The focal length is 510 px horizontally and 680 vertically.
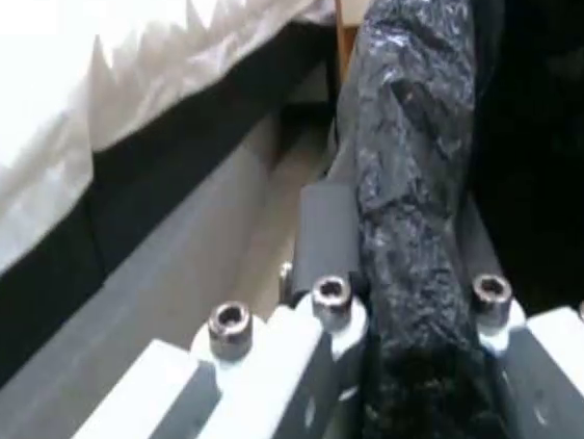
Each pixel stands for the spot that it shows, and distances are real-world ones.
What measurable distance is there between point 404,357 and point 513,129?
12.0 centimetres

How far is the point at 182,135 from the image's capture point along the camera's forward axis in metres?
0.733

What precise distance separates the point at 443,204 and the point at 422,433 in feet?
0.104

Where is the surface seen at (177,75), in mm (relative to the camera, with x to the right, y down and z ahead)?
(-144, -137, 650)

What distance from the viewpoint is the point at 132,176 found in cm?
63.7

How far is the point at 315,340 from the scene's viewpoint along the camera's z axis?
0.084m

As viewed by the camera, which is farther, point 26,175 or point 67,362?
point 67,362

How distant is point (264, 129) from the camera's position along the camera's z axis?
3.799ft

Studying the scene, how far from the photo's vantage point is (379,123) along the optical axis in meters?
0.102

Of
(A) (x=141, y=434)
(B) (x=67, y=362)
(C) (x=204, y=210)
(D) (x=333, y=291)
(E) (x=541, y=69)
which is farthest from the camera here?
(C) (x=204, y=210)

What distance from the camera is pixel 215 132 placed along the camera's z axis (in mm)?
831

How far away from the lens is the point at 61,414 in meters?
0.518

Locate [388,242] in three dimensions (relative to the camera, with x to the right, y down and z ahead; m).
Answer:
(0.018, 0.003, 0.093)

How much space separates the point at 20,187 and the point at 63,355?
0.157 m

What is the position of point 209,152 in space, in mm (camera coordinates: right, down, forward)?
(-129, -80, 817)

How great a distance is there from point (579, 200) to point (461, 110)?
11.5cm

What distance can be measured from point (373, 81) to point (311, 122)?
144.8cm

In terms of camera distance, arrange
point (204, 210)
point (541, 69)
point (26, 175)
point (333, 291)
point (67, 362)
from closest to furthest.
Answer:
point (333, 291) → point (541, 69) → point (26, 175) → point (67, 362) → point (204, 210)

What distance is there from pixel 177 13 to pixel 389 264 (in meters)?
0.579

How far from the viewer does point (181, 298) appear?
71.8 cm

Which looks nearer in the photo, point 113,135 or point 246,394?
point 246,394

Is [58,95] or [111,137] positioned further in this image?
[111,137]

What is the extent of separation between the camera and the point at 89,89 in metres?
0.488
